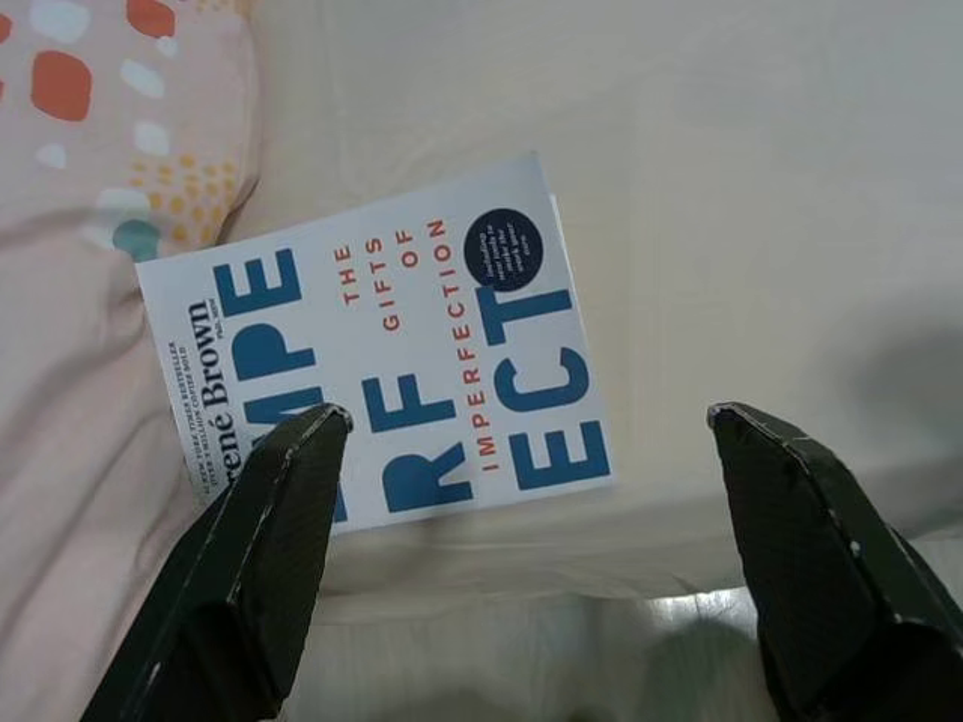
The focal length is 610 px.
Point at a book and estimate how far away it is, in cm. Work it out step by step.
Pixel: (419, 309)
Endpoints: (177, 421), (579, 317)
Span in pixels = √((579 - 177)² + (421 - 317)²) = 415 px
Real span ≈ 19.4 cm
Depth = focal length · real span / span in pixels = 610 · 19.4 / 415 = 28.5 cm
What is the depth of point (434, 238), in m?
0.266
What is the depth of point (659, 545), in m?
0.285
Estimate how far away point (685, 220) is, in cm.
30.3
